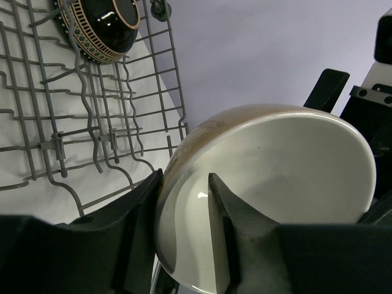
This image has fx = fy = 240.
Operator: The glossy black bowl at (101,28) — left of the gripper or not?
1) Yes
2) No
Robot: 1) Yes
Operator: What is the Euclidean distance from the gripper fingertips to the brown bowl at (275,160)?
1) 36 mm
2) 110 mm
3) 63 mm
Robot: 3) 63 mm
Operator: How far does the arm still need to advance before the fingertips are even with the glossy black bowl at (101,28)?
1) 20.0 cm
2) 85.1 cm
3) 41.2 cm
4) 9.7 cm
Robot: 1) 20.0 cm
